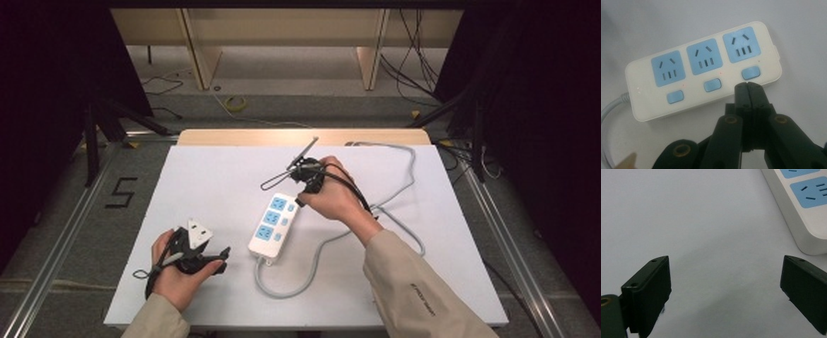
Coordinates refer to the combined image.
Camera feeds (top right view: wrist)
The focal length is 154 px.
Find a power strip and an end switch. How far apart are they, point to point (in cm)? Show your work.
Power strip: pixel (704, 70), depth ≈ 16.3 cm
End switch: pixel (750, 72), depth ≈ 15.9 cm
Gap in the image plane ≈ 4.9 cm
Depth gap = 16.3 − 15.9 = 0.4 cm
Distance = √(gap in the image plane² + depth gap²) = √(4.9² + 0.4²) = 4.9 cm
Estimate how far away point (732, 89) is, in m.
0.159
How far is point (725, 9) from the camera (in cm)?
20.4
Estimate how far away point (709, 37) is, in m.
0.169
